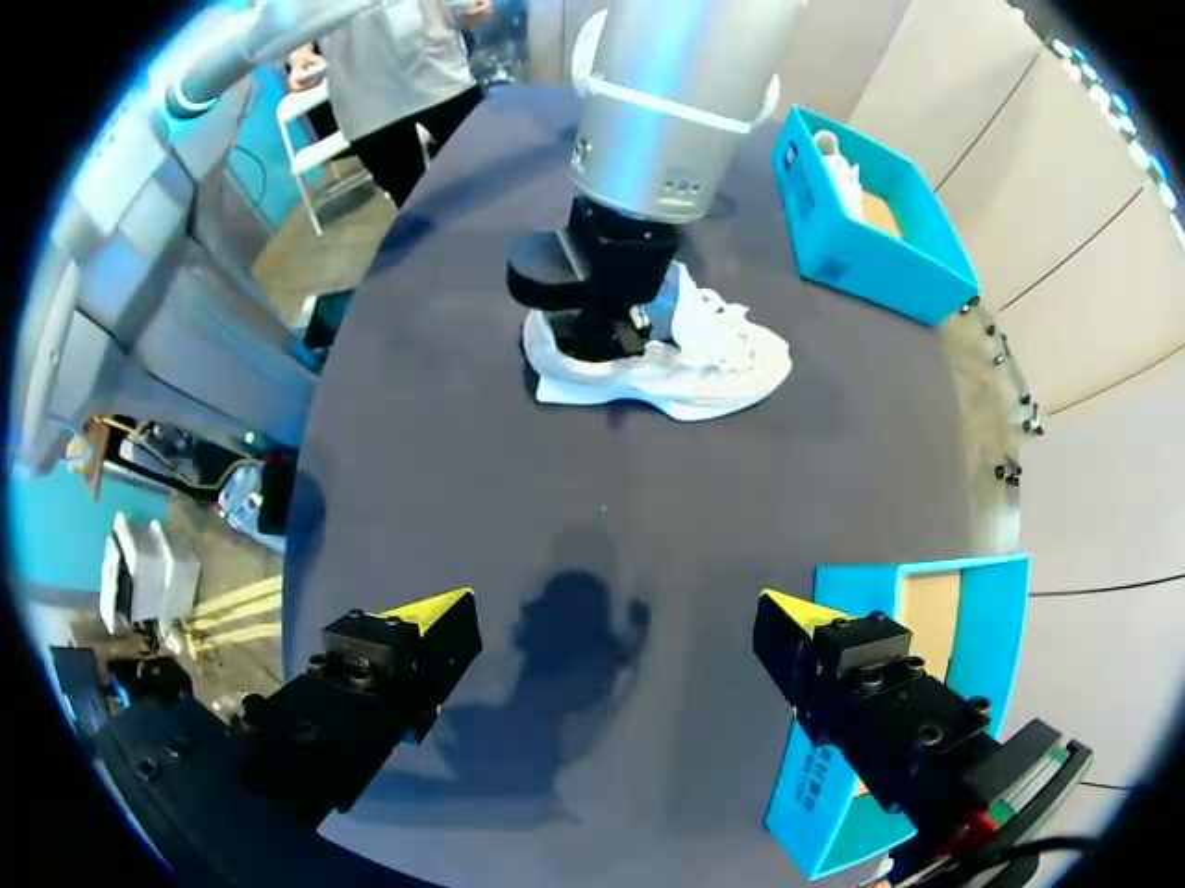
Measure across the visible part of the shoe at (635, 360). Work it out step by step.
Actual span: about 23.5 cm
Endpoints: (535, 394), (750, 322)
Apparent span = sqrt((750 - 535)^2 + (394 - 322)^2) = 227 px
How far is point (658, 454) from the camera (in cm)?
41.3
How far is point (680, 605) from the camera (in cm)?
37.7
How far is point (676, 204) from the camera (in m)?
0.191
